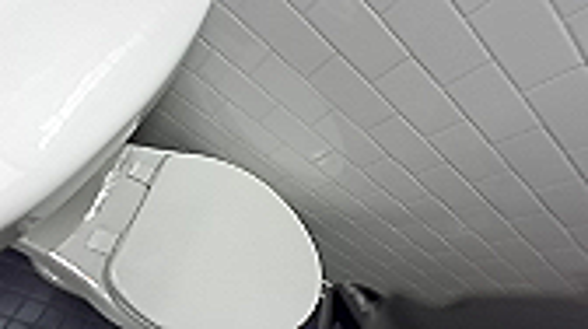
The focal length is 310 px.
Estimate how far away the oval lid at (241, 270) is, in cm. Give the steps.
True size: about 40.9 cm
Opposite edges: (137, 213), (309, 307)
Size in pixels = sqrt((309 - 137)^2 + (307 - 213)^2) = 196 px
Distance from the camera = focal length * true size / size in pixels = 310 * 40.9 / 196 = 64.7 cm
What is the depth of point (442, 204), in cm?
71.5
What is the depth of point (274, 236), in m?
0.71
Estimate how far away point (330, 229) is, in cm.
92.7
